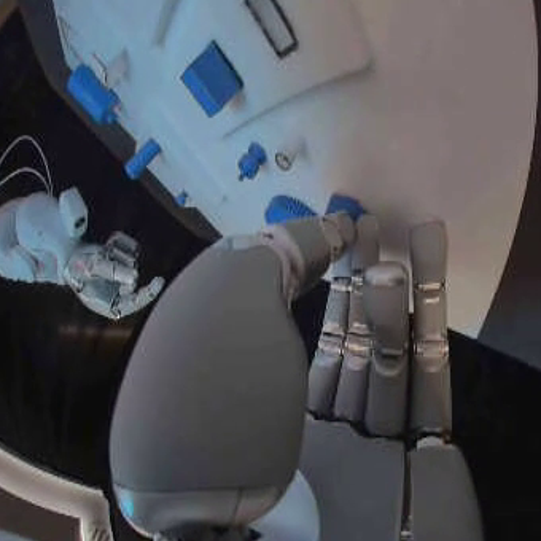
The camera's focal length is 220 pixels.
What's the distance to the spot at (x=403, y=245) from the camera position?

11.4 cm

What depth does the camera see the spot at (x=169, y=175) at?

23.9 cm

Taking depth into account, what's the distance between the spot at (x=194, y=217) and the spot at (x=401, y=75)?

36.1 cm

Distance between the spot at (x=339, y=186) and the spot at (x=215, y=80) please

7.7 cm

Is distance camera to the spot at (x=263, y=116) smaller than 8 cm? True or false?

false

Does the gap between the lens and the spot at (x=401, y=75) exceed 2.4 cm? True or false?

true

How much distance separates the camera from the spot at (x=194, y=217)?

36.9 cm

